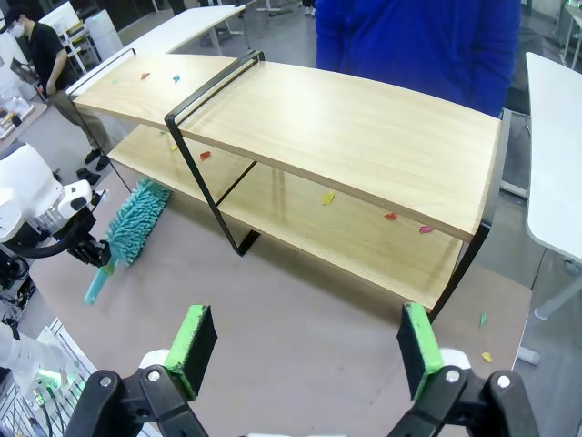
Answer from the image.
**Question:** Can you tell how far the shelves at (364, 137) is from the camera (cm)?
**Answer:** I'd estimate 36.3 centimeters.

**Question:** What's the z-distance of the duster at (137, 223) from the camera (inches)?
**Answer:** Maybe 28.9 inches.

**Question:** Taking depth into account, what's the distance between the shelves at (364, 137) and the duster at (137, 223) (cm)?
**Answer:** Somewhere around 59.6 centimeters.

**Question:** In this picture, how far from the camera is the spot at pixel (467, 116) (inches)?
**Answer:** It's about 14.4 inches away.

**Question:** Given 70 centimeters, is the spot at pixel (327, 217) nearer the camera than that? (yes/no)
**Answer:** Yes

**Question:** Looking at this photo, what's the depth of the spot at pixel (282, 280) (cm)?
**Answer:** It's about 65.0 centimeters away.

